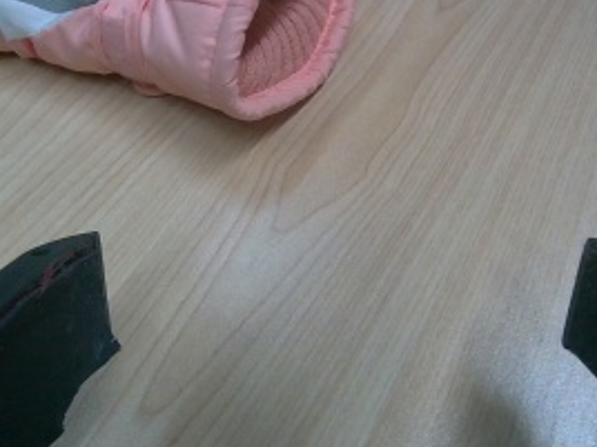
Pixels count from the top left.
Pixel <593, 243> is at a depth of 3.3 in.
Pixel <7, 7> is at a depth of 6.9 in.
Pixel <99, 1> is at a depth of 6.5 in.
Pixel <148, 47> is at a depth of 6.0 in.
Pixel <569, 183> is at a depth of 5.7 in.
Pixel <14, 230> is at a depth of 5.8 in.
